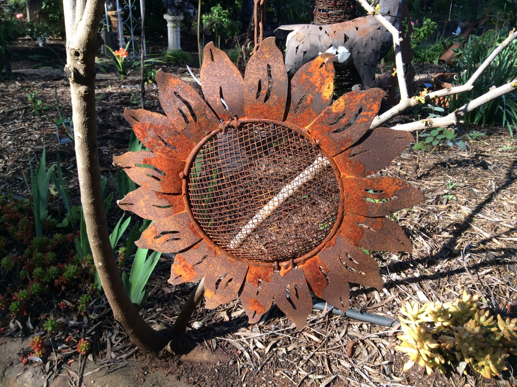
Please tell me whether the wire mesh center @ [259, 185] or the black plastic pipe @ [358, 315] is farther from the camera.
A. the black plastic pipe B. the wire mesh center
A. the black plastic pipe
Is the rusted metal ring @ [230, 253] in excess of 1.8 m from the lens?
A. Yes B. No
B. No
